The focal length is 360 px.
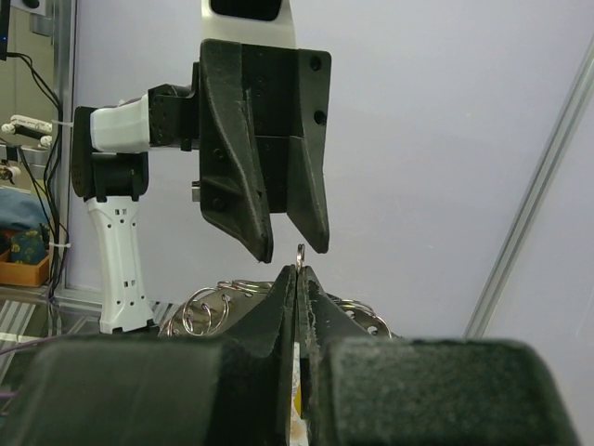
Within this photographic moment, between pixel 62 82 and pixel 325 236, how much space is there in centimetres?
74.2

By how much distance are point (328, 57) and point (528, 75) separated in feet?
2.466

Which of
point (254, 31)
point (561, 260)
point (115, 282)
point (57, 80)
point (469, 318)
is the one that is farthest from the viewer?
point (469, 318)

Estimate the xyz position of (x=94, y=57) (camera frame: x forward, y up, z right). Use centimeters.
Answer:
(69.0, 32.6, -39.6)

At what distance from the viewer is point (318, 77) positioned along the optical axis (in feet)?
0.686

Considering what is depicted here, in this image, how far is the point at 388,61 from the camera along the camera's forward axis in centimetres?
73.3

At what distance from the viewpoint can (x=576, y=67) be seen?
2.483 ft

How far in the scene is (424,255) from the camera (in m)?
0.876

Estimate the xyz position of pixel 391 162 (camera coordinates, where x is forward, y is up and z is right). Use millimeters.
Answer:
(799, 143, 200)

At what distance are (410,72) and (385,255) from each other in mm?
408

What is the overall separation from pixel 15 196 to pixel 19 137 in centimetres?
93.2

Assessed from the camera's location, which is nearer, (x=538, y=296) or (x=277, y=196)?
(x=277, y=196)

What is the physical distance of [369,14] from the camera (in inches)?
27.70

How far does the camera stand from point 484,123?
2.571 feet

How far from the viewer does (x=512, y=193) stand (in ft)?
2.751

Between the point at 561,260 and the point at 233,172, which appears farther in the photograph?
the point at 561,260

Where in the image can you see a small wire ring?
(300, 253)

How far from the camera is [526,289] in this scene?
2.673 ft
